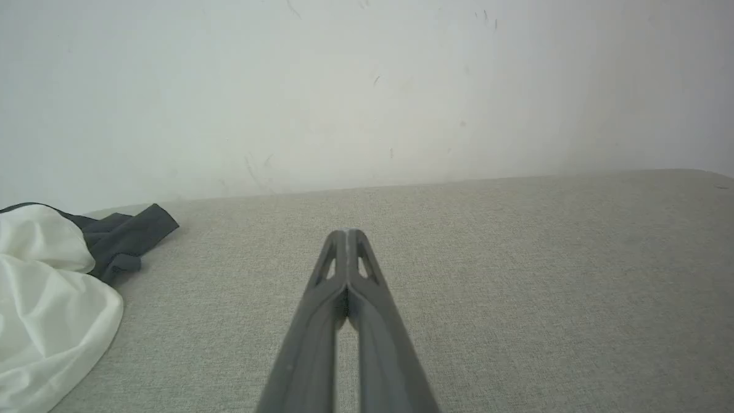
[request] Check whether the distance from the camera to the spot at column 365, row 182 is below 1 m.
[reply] yep
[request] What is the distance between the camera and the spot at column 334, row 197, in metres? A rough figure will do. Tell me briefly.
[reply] The depth of the spot at column 334, row 197 is 0.42 m.
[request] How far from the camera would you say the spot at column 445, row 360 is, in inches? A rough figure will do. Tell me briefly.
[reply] The distance between the lens and the spot at column 445, row 360 is 9 in.
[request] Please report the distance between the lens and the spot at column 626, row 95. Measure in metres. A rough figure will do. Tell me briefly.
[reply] The spot at column 626, row 95 is at a depth of 0.53 m.
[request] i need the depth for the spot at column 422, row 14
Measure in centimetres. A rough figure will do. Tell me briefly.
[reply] The z-distance from the camera to the spot at column 422, row 14 is 43 cm.
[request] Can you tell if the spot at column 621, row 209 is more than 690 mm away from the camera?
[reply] nope
